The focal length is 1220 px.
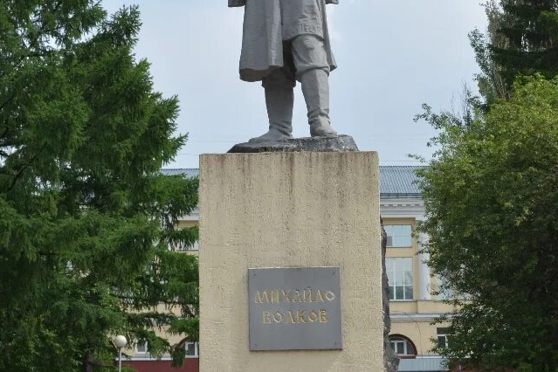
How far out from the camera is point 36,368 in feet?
114

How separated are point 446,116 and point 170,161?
7.60 m

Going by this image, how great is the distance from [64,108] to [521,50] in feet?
51.4

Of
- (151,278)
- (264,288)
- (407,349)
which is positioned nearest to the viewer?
(264,288)

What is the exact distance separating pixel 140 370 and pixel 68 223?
38.6 m

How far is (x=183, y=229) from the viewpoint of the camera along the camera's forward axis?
3395cm

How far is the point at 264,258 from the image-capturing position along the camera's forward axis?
30.9 ft

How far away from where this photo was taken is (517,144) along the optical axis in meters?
23.8

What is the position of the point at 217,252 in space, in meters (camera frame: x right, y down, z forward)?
(-0.47, 0.51, 9.42)

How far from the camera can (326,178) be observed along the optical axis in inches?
372

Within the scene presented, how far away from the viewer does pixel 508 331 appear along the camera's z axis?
24977 mm

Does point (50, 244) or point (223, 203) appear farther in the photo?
point (50, 244)

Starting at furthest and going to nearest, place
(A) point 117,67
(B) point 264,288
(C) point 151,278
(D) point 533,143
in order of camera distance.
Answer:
(C) point 151,278 > (A) point 117,67 > (D) point 533,143 > (B) point 264,288

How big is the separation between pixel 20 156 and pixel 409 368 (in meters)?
18.3

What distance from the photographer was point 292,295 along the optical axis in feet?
30.7

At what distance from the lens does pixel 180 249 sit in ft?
114

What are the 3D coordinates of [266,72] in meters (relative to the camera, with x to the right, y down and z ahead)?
(-0.10, -0.95, 10.15)

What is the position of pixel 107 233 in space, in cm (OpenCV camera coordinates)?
(-378, 105, 2713)

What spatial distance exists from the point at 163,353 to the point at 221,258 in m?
27.6

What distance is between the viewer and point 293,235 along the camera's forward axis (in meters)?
9.43

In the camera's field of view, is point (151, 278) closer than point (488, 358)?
No

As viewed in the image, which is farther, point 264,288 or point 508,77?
point 508,77

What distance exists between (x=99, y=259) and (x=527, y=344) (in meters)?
9.43
